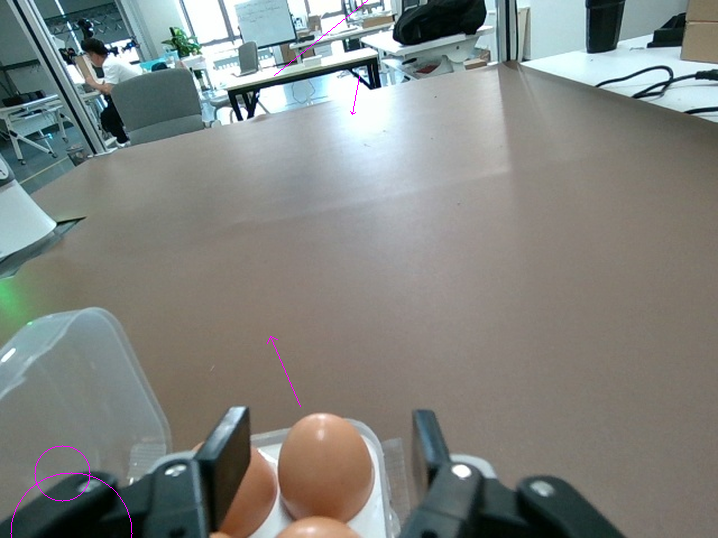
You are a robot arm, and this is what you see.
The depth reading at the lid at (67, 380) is 6.1 in.
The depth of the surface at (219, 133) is 43.3 in.
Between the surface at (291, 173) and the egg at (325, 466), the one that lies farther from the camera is the surface at (291, 173).
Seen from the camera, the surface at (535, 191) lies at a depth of 18.7 in.
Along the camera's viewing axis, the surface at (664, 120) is 22.7 in out.
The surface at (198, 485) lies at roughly 4.3 in from the camera.
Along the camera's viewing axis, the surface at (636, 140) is 21.1 in out.
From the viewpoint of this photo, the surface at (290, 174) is 27.6 in away.
